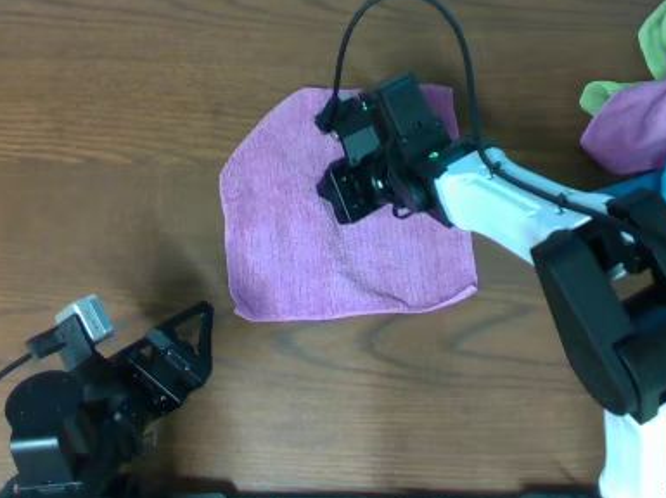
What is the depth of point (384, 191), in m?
0.810
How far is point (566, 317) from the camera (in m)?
0.516
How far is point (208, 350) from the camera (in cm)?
72.7
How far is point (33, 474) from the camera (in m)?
0.588
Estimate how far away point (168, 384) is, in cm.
69.4
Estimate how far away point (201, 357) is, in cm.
72.1
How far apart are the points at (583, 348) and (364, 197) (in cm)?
36.7
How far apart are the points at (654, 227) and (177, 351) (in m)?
0.410
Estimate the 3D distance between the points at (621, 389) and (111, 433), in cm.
41.6
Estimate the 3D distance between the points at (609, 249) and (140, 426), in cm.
42.4
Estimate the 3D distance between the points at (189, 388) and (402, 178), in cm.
27.2
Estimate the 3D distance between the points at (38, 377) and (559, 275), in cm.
40.3
